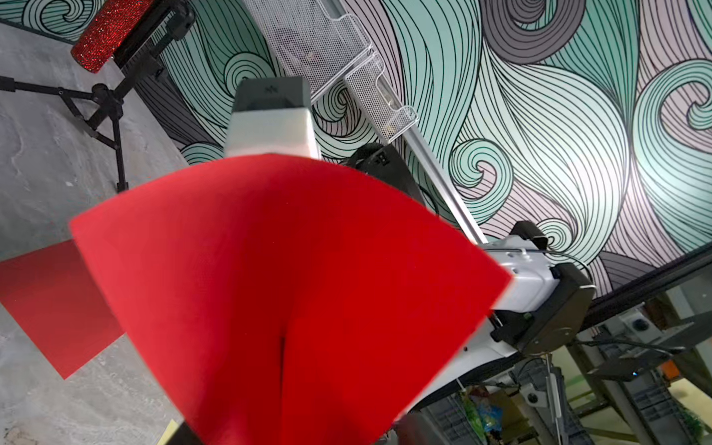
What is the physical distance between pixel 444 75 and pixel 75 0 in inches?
27.61

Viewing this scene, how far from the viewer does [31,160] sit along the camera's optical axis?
0.36 metres

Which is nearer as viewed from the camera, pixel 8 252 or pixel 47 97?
pixel 8 252

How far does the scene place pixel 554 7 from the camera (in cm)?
71.0

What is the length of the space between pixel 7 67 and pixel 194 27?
38.0 cm

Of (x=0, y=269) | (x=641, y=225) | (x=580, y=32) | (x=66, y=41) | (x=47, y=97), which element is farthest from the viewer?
(x=641, y=225)

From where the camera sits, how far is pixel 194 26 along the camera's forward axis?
27.62 inches

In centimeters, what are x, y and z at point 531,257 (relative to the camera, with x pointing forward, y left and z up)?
(39.1, -18.3, -3.6)

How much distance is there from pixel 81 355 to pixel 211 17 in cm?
67.2

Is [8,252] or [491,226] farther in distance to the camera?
[491,226]

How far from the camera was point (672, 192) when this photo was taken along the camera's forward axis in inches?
31.05

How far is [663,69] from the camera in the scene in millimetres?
740

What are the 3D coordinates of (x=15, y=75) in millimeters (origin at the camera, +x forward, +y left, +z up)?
(404, 466, 190)

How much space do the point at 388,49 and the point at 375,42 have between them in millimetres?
29

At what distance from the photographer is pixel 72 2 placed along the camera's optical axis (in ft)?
1.78

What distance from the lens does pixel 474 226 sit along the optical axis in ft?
2.51

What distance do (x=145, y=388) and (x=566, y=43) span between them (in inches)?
34.68

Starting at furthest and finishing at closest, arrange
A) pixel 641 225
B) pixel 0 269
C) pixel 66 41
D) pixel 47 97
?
pixel 641 225
pixel 66 41
pixel 47 97
pixel 0 269

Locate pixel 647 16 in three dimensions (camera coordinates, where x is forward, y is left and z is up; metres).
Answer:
(0.719, -0.518, 0.347)

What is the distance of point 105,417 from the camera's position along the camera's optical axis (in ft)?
0.92

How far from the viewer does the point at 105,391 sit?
11.59 inches

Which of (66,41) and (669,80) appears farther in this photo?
(669,80)

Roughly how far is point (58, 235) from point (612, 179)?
96.7cm
